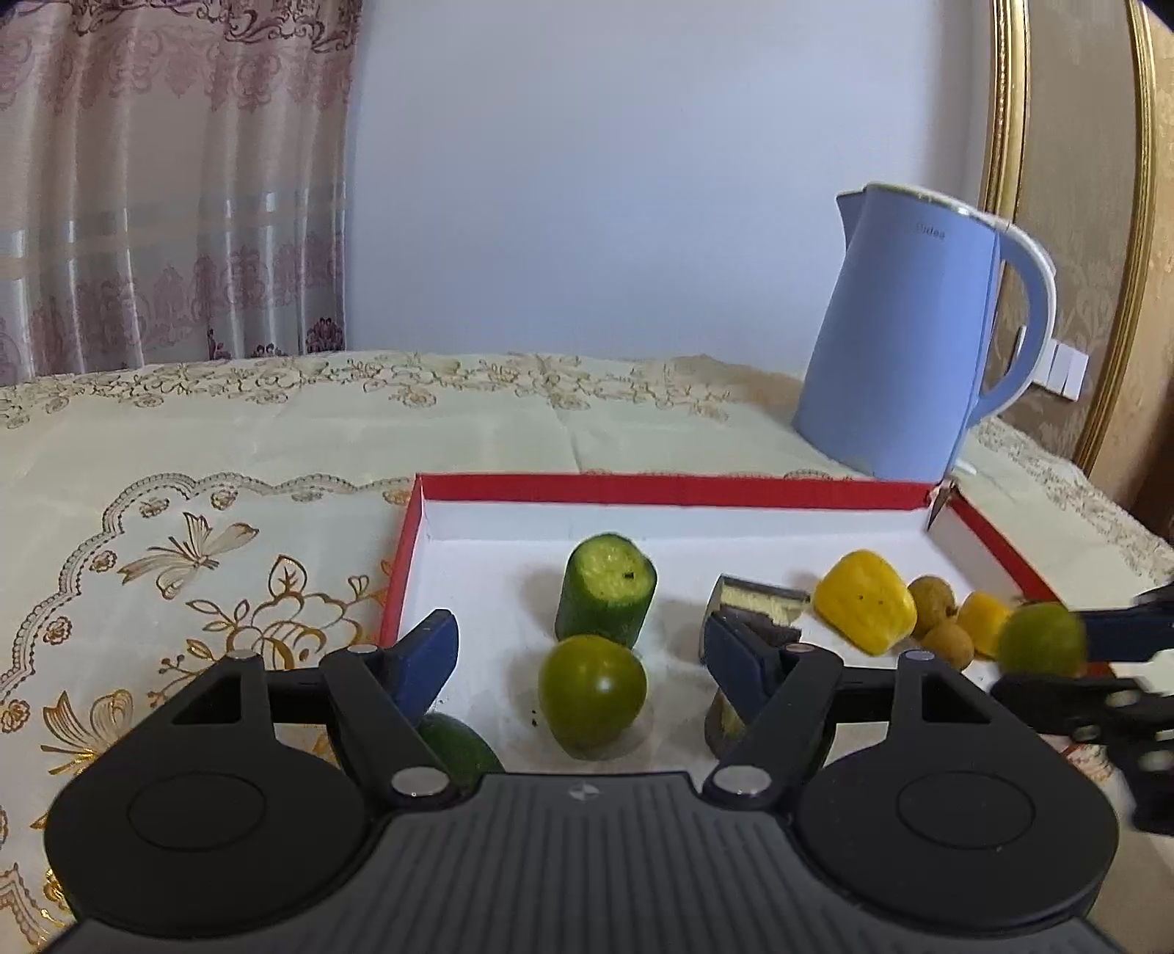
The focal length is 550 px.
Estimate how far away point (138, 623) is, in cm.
17.5
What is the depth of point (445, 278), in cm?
106.9
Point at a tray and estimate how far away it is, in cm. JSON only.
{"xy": [486, 544], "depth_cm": 26.0}
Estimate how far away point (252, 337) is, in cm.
96.2
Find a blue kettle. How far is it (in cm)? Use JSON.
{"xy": [890, 398], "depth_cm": 37.3}
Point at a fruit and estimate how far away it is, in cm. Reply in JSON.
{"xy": [593, 687], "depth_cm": 15.7}
